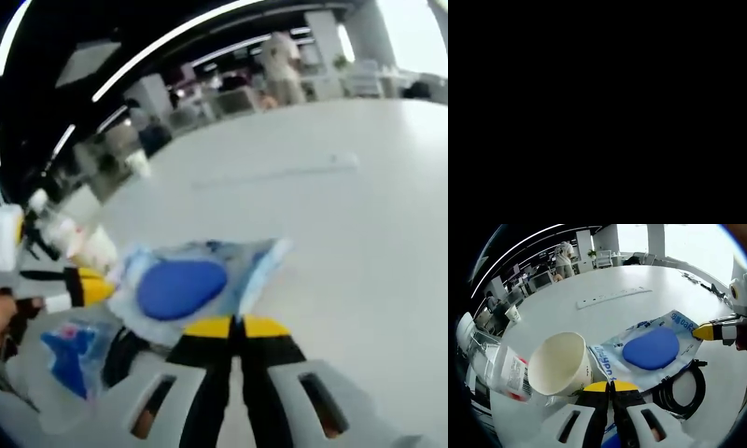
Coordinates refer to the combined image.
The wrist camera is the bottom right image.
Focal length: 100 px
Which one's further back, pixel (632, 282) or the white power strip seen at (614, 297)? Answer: pixel (632, 282)
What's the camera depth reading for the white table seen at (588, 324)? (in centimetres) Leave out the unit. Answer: 23.3
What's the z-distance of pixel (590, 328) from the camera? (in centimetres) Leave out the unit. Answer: 22.2
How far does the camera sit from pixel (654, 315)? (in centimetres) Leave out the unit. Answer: 23.0
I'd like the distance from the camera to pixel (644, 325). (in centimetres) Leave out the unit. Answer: 19.2
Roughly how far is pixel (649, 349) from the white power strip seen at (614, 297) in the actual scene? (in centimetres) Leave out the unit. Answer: 21.8
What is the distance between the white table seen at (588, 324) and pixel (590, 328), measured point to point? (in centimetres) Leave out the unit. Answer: 1.8
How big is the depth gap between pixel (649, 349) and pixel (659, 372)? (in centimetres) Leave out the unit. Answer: 2.4
